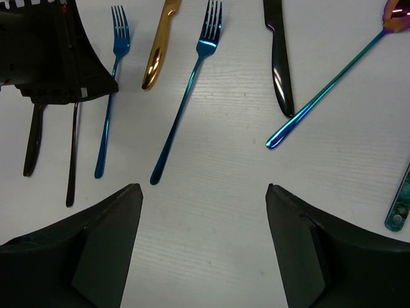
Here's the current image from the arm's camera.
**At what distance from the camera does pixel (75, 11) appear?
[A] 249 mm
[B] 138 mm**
[A] 249 mm

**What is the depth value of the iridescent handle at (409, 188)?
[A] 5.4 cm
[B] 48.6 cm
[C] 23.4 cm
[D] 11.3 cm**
[C] 23.4 cm

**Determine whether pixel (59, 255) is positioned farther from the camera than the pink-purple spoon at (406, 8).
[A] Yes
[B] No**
[B] No

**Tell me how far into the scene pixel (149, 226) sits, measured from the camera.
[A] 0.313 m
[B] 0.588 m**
[A] 0.313 m

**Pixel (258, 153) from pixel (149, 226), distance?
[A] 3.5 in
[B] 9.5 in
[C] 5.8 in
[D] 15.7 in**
[C] 5.8 in

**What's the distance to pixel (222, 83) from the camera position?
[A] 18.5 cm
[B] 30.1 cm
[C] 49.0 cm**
[B] 30.1 cm

